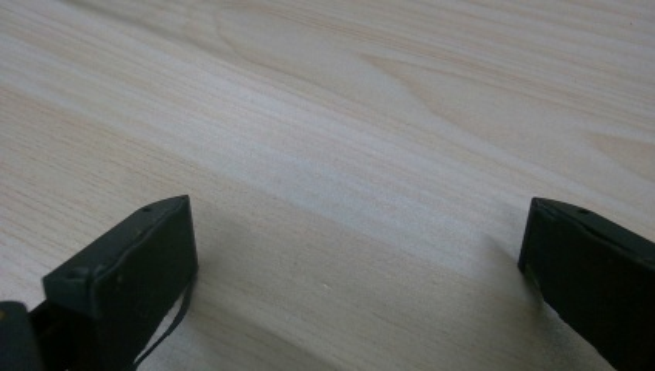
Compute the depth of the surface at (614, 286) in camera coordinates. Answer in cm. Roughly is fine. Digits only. 6
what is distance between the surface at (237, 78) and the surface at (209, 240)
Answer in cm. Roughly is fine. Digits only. 7
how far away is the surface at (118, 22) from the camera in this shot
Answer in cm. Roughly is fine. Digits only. 15
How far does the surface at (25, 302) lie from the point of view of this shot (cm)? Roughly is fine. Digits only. 9
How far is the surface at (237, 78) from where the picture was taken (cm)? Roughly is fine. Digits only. 13
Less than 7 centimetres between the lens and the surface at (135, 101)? No
